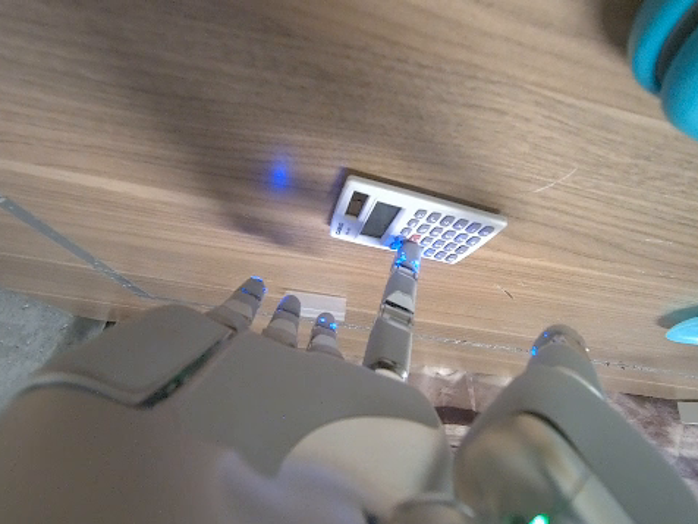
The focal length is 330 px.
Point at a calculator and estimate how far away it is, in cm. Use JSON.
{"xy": [387, 213], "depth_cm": 16.3}
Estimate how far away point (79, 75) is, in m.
0.121
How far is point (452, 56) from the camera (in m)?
0.099
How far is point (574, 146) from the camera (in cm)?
12.5
